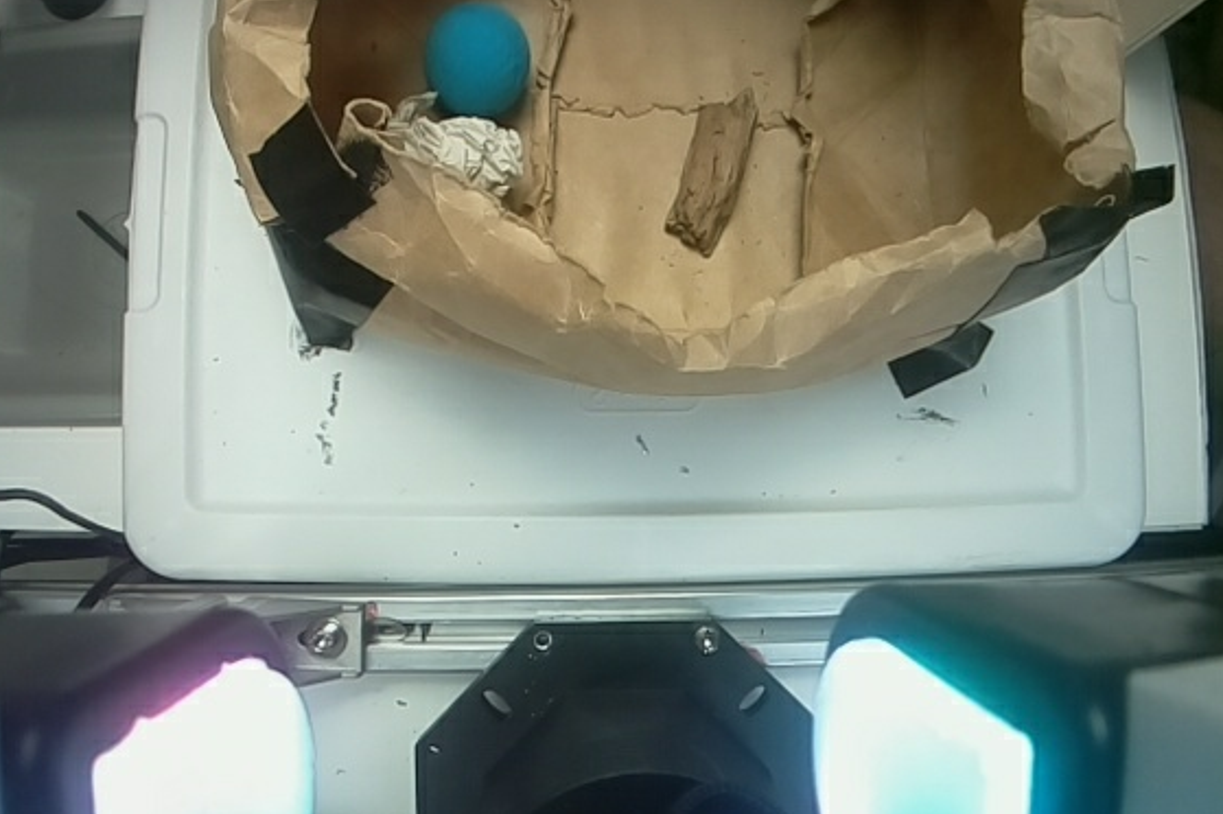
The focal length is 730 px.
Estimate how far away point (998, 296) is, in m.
0.184
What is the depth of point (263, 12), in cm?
17.5
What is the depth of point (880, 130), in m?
0.287
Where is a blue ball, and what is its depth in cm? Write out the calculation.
Position in the image: (475, 49)
Endpoints: (427, 60), (528, 60)
Size in the image = 528 - 427 = 101 px
Real size: about 3.9 cm
Depth = focal length * real size / size in the image = 730 * 3.9 / 101 = 28.2 cm
